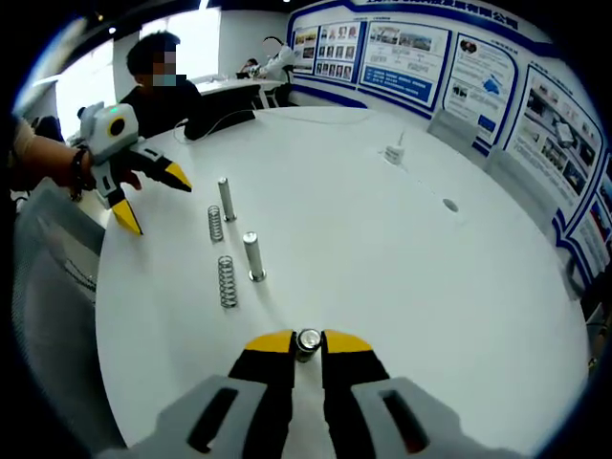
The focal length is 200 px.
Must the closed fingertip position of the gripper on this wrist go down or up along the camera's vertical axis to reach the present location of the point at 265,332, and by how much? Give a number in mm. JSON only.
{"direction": "down", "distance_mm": 21}

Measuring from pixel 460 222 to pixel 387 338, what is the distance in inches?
10.99

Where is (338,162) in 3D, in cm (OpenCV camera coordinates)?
(5.6, -14.6, 37.8)

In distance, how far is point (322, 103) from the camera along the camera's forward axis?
298.1 cm

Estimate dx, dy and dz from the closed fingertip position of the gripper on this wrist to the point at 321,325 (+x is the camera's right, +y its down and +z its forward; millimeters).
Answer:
(7, 18, 41)

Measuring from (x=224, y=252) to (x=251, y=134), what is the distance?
0.372m

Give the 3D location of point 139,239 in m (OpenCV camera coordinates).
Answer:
(-0.231, 0.005, 0.202)

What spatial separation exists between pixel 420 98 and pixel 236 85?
6.355ft

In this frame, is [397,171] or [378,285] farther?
[397,171]

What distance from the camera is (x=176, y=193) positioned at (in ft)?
0.886

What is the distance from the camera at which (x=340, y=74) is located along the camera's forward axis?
7.619 feet

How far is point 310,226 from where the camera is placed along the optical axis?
24.8 centimetres

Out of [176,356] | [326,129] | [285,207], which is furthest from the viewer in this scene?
[326,129]

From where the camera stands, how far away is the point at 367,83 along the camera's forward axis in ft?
6.698

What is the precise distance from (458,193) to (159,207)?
607 mm

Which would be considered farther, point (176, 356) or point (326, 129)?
point (326, 129)

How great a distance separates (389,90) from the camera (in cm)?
183.2

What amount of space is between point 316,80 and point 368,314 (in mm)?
3915

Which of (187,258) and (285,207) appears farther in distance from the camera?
(285,207)

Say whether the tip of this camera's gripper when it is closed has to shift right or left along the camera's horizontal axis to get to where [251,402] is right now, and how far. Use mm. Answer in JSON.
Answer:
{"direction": "left", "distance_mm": 22}

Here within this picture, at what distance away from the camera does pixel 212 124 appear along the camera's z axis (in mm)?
450

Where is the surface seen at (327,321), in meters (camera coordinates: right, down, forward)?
(0.016, 0.077, 0.170)

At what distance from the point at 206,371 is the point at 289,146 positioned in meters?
0.420

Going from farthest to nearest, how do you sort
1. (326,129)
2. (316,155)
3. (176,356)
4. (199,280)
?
(326,129), (316,155), (199,280), (176,356)

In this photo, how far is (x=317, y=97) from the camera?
3.010 m

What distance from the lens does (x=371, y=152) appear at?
0.439 meters

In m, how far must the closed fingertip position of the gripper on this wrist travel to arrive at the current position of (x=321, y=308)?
0.054
